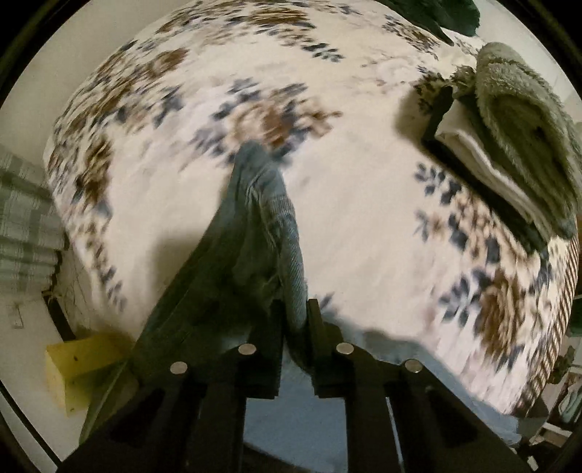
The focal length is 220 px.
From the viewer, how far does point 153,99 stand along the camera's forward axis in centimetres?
30.9

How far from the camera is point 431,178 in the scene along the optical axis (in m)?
0.256

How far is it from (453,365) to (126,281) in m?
0.503

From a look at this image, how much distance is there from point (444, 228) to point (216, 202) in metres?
0.300

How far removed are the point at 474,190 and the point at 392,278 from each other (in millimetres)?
201

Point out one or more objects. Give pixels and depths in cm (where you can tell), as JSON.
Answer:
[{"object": "pants", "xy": [266, 222]}, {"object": "bed", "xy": [364, 226], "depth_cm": 25.5}]

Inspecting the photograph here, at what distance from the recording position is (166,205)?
10.84 inches

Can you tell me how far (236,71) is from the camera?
30.4cm

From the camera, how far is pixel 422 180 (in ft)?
0.842

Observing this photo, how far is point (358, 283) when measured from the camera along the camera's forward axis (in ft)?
0.816

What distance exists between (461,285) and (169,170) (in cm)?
43.8

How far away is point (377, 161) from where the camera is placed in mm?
264

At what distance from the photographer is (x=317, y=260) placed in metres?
0.256

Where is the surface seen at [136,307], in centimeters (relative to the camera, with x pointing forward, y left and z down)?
(26.9, 23.1, 9.2)

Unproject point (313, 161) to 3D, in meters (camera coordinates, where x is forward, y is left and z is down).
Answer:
(0.269, -0.029, -0.108)
